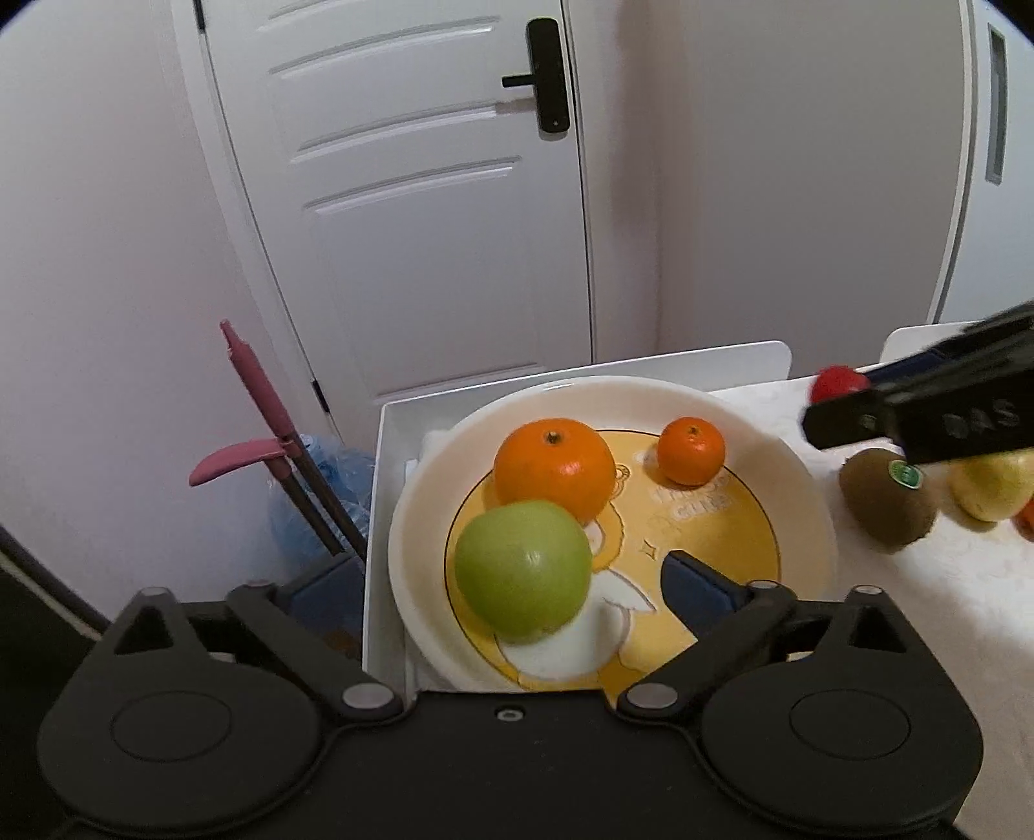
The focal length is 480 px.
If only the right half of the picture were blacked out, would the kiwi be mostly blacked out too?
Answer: Yes.
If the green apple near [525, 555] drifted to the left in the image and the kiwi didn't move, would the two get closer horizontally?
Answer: No.
